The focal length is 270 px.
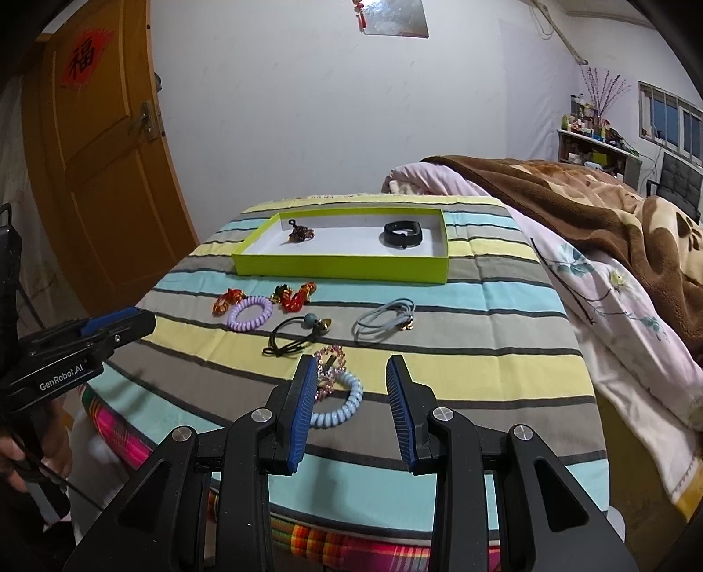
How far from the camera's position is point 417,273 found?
0.951 feet

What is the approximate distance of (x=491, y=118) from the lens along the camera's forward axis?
1.32 metres

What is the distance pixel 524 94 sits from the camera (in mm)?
1233

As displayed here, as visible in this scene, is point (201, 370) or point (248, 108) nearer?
point (201, 370)

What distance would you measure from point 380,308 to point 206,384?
18.6cm

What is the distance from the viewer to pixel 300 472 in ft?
0.49

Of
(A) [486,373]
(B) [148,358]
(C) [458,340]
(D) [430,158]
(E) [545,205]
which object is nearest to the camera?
(A) [486,373]

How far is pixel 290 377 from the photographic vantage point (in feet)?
0.71

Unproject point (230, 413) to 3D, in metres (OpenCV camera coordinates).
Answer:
(-0.096, 0.096, 0.190)

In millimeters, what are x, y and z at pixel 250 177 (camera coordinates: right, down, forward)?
(-524, -627, 1269)

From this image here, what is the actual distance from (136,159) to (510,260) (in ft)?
4.26

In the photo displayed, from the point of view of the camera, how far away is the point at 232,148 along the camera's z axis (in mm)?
1153

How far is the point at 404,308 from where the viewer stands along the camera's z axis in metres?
0.27

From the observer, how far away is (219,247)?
0.45 m

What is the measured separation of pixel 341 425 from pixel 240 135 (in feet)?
4.66

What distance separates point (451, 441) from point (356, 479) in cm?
11.2

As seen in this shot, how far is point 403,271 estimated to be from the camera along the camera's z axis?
29.2 centimetres

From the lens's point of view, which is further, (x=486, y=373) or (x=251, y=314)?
(x=251, y=314)

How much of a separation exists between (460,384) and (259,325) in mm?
202

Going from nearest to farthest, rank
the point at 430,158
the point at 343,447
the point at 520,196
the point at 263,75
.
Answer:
the point at 343,447 < the point at 520,196 < the point at 430,158 < the point at 263,75

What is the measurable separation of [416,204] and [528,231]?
238mm

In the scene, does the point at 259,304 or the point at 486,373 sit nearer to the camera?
the point at 486,373

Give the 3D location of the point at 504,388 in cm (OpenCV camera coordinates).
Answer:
(12.1, 7.2, 17.8)
